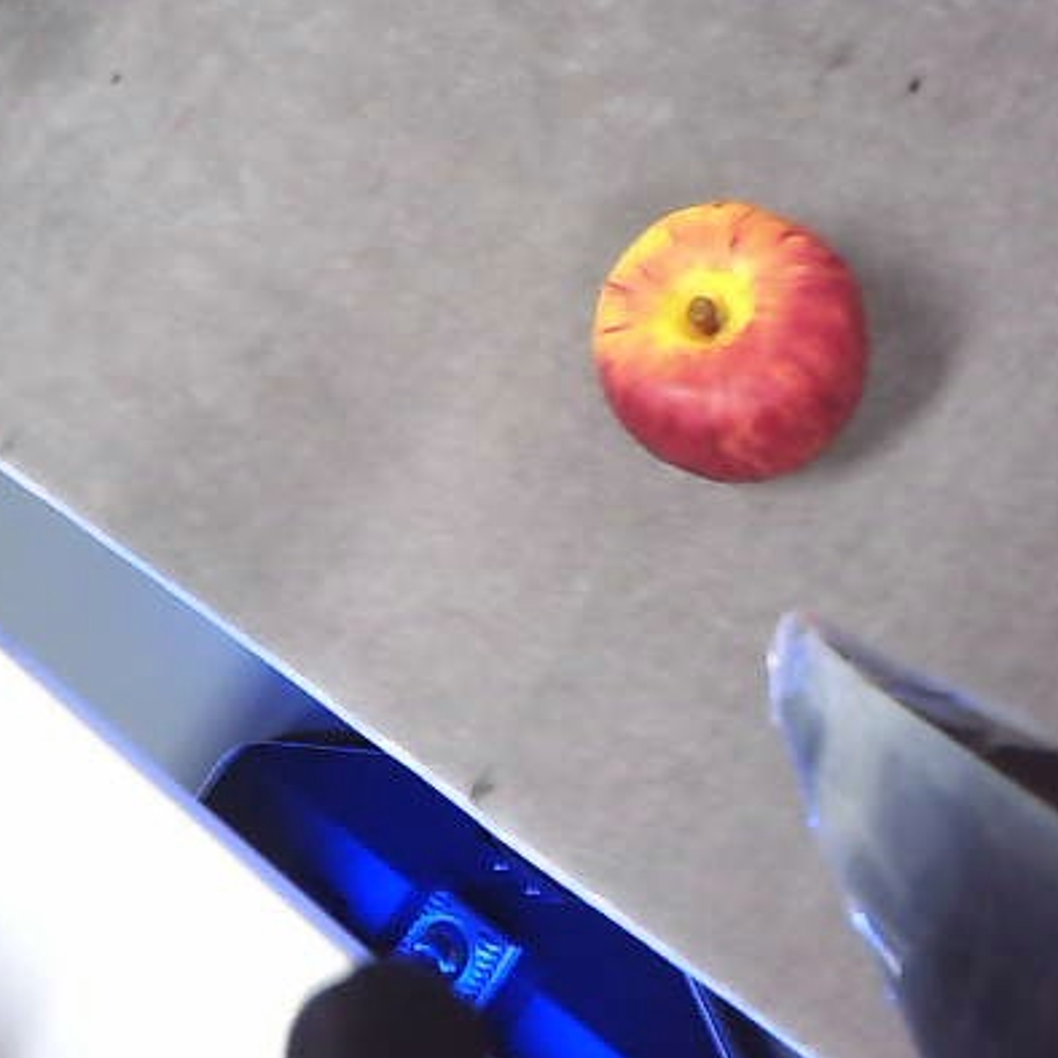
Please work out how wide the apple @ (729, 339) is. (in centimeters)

That'd be about 7 centimeters.

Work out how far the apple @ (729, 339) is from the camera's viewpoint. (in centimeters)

That's 30 centimeters.

